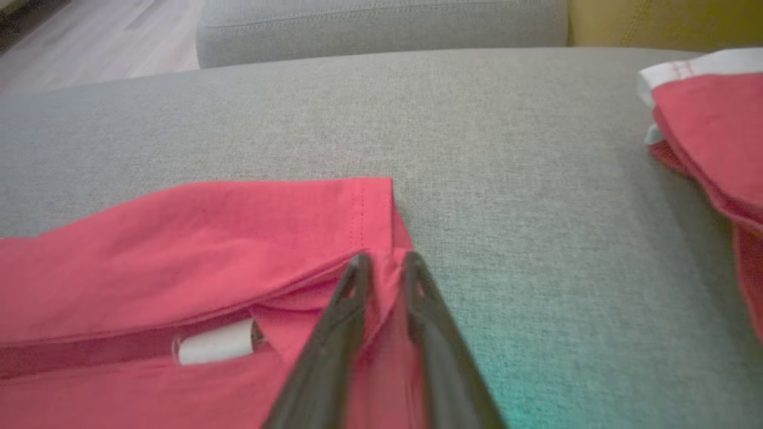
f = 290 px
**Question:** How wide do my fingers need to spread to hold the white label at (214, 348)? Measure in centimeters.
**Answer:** 1.2 centimeters

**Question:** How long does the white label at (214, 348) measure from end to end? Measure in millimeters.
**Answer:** 30 millimeters

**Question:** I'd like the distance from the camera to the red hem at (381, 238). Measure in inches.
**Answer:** 4.6 inches

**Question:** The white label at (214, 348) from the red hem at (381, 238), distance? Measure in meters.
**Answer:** 0.072 meters

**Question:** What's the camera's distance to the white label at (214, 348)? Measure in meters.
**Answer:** 0.102 meters

